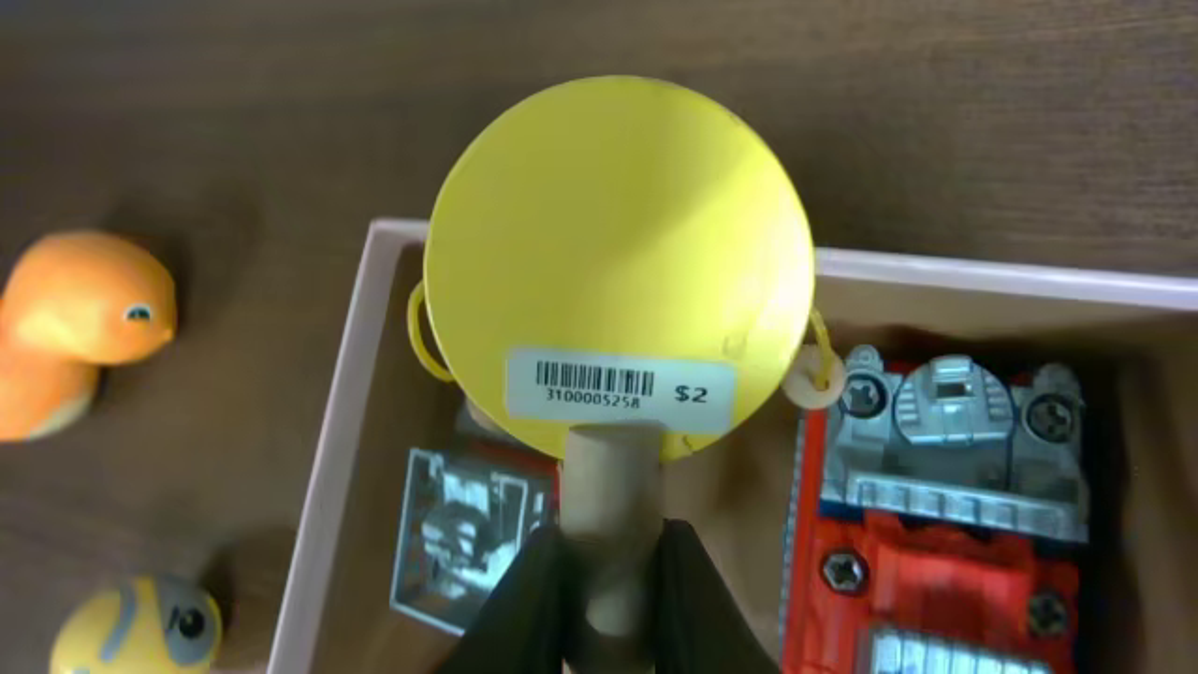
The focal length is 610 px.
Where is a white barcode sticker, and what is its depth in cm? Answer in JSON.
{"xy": [581, 386], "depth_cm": 8.2}
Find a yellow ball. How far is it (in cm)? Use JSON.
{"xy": [143, 630], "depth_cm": 24.6}
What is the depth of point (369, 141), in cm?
31.4
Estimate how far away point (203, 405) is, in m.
0.320
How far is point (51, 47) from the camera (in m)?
0.445
